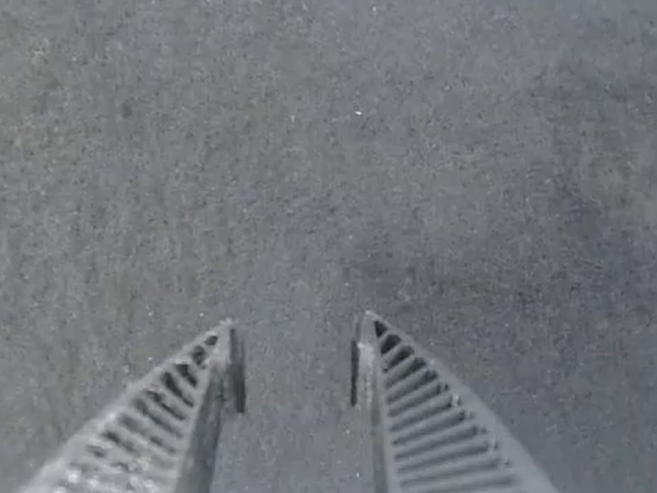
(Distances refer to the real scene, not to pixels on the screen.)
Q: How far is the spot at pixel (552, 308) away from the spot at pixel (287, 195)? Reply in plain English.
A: That's roughly 85 millimeters.
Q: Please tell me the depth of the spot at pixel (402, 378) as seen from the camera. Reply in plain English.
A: Somewhere near 109 millimeters.
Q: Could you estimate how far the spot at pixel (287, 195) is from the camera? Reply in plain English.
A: Maybe 193 millimeters.
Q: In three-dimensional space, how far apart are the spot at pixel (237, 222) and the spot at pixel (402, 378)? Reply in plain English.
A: Straight line: 97 millimeters.
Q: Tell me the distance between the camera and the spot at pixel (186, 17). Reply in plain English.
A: About 207 millimeters.
